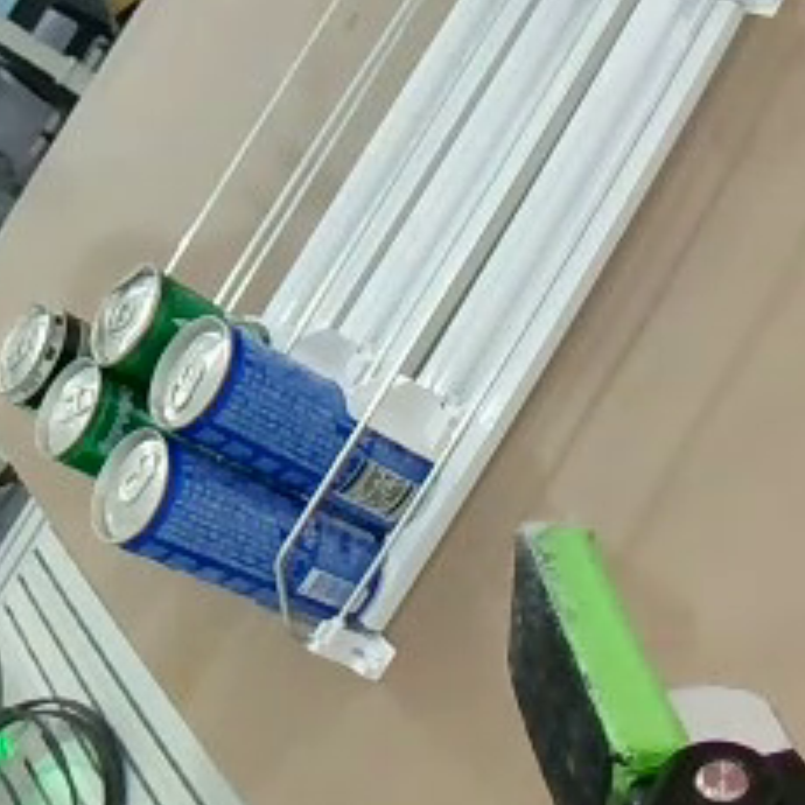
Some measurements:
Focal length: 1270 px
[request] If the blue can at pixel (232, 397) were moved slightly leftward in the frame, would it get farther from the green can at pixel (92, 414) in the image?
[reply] No
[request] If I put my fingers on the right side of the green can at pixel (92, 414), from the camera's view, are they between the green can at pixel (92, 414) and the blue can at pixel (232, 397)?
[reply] Yes
